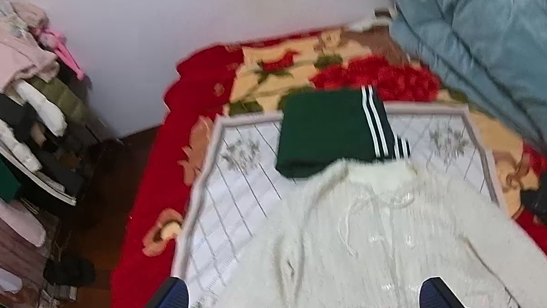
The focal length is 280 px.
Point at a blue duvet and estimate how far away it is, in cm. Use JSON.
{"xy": [521, 68], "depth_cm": 52.5}
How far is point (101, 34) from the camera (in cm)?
103.6
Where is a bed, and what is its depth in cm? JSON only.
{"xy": [144, 216], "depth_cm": 73.4}
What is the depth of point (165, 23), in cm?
108.7
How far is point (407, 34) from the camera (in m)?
0.871
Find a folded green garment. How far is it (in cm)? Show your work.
Pixel: (323, 137)
Endpoints: (279, 139), (387, 117)
Span in the image = sqrt((387 - 279)^2 + (139 - 117)^2) = 110 px
Real span ≈ 28.8 cm
Depth = focal length * real span / span in the image = 280 * 28.8 / 110 = 73.3 cm
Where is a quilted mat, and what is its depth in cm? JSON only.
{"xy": [236, 197], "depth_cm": 73.3}
